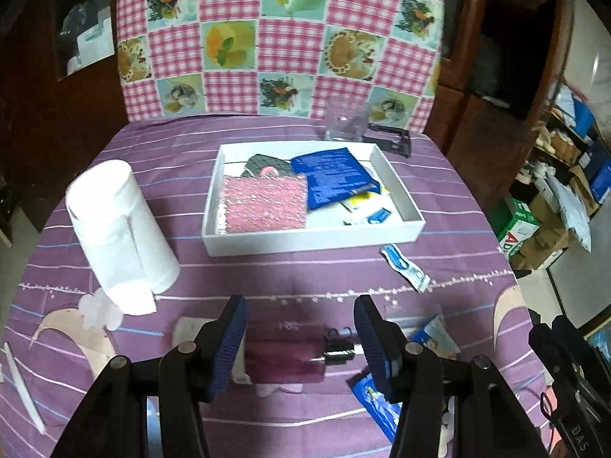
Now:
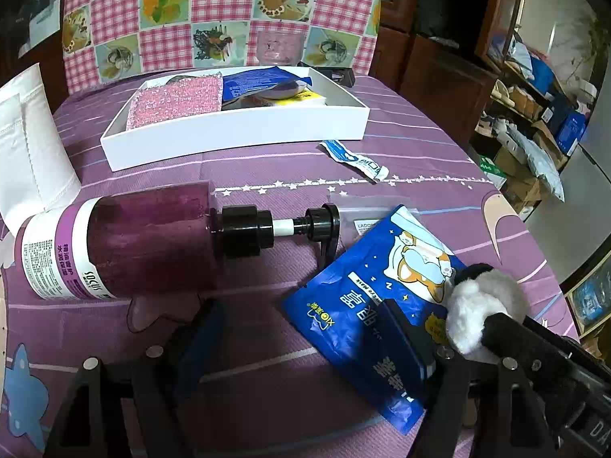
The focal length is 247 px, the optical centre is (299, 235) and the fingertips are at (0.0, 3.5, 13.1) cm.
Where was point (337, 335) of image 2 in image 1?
[379, 404]
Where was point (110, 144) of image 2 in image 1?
[211, 241]
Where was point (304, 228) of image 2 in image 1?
[370, 351]
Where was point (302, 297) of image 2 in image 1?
[363, 383]
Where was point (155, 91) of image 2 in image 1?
[243, 183]
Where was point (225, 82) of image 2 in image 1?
[307, 180]
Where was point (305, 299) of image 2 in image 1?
[365, 384]
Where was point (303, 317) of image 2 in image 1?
[362, 394]
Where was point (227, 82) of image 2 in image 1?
[308, 178]
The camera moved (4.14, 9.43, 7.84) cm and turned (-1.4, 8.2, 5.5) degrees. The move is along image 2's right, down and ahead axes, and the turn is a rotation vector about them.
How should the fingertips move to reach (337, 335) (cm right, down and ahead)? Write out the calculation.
Match in image 1: (379, 404)
Lens distortion: too large to triangulate
Estimated depth: about 11.4 cm
Right of the camera: about 1.9 cm
Down from the camera: about 4.9 cm
Offset = (right, down, depth) - fingertips = (1.9, 4.9, 11.4) - (0.0, 3.5, 13.1) = (1.9, 1.4, -1.7) cm
Is that point where the fingertips would close? yes
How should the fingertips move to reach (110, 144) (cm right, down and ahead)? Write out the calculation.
Match in image 1: (211, 241)
Lens distortion: too large to triangulate
Estimated depth: about 16.6 cm
Right of the camera: about -17.4 cm
Down from the camera: about -8.4 cm
Offset = (right, down, depth) - fingertips = (-17.4, -8.4, 16.6) - (0.0, 3.5, 13.1) = (-17.4, -11.9, 3.5) cm
Is that point where the fingertips would close? no
